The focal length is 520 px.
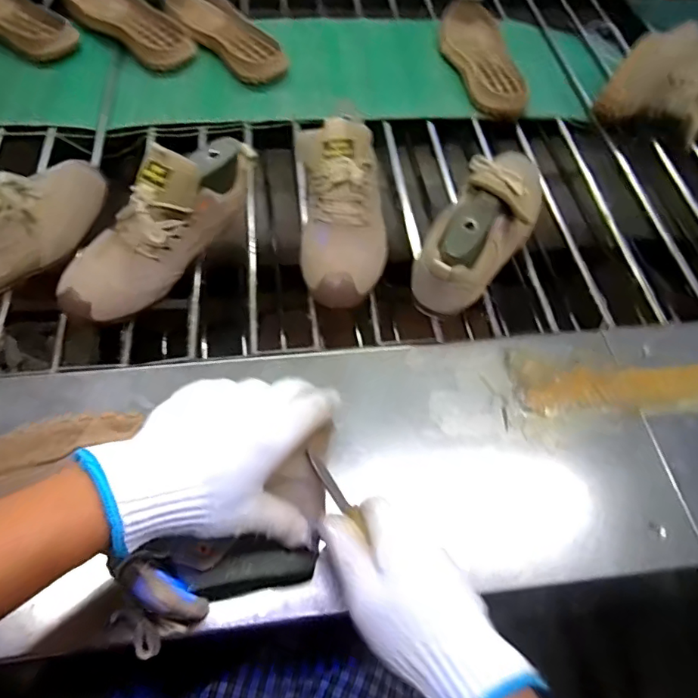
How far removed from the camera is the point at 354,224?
58.6cm

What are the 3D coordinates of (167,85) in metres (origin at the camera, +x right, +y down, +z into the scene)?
(-0.292, -0.423, 0.790)

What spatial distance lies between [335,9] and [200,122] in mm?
431

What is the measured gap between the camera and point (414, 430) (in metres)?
0.507

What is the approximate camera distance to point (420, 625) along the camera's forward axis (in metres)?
0.347

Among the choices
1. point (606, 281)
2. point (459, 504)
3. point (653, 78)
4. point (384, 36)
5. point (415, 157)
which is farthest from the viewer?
point (415, 157)

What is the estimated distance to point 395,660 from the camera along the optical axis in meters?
0.342

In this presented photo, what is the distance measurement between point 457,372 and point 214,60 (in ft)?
2.152

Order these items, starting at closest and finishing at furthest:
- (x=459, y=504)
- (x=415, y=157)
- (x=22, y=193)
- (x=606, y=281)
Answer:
(x=459, y=504), (x=22, y=193), (x=606, y=281), (x=415, y=157)

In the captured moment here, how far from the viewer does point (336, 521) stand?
1.260 feet

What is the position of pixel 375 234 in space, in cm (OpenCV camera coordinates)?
(3.0, -13.4, 59.9)

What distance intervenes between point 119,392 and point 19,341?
1.432ft

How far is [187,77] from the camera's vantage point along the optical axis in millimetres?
800

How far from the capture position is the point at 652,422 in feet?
1.770

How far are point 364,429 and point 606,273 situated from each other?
31.49 inches

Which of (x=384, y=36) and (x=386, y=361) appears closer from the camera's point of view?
(x=386, y=361)

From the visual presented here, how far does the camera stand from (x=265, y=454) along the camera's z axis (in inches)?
13.88

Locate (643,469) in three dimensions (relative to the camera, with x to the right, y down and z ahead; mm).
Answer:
(280, 114, 517)

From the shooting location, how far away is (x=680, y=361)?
57.7 centimetres

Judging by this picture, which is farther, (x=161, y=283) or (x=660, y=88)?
(x=660, y=88)

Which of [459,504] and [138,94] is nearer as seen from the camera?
[459,504]

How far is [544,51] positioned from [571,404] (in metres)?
0.773

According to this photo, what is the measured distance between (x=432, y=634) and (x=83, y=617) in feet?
0.881
